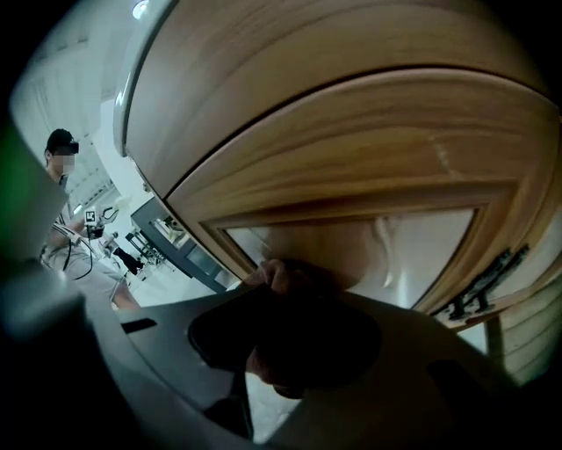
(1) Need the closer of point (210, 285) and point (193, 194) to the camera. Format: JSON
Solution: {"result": "point (193, 194)"}
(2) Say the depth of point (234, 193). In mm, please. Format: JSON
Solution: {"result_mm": 69}
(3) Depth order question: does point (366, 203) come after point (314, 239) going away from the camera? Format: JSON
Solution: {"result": false}
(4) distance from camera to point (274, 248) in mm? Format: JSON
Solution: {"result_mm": 109}
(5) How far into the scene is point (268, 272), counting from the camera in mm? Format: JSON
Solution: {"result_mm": 109}
